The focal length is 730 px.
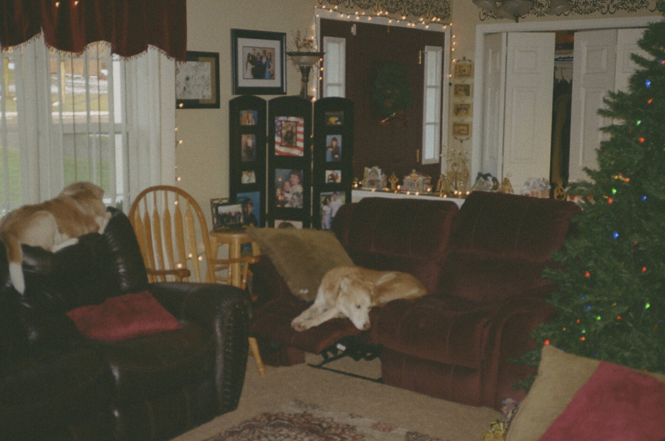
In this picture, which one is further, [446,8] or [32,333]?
[446,8]

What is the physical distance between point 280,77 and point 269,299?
6.80 ft

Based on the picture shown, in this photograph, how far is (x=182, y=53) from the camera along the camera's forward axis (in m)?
4.74

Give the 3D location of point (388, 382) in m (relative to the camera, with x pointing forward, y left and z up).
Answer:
(3.95, -0.30, -0.87)

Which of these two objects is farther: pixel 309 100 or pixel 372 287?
pixel 309 100

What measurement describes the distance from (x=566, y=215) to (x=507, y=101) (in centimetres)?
344

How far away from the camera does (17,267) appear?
3.23m

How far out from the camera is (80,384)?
115 inches

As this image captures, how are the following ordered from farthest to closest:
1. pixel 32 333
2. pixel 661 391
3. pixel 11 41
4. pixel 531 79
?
pixel 531 79 > pixel 11 41 > pixel 32 333 > pixel 661 391

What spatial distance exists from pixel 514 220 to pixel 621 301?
183 centimetres

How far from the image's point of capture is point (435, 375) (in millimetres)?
3752

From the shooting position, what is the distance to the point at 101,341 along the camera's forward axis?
127 inches

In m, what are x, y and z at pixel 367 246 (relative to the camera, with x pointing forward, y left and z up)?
(4.40, -0.21, -0.15)

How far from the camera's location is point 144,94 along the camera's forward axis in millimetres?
4839

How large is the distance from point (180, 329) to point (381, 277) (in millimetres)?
1193

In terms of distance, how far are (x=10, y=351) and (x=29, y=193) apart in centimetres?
140

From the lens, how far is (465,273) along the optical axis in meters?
4.10

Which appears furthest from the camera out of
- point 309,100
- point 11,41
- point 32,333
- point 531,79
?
point 531,79

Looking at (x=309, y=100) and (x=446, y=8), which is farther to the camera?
(x=446, y=8)

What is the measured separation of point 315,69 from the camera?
5949 mm

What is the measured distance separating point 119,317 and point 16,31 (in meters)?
1.68

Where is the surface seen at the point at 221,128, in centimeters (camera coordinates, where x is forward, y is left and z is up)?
(527, 80, 67)

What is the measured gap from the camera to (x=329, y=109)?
5.48 meters
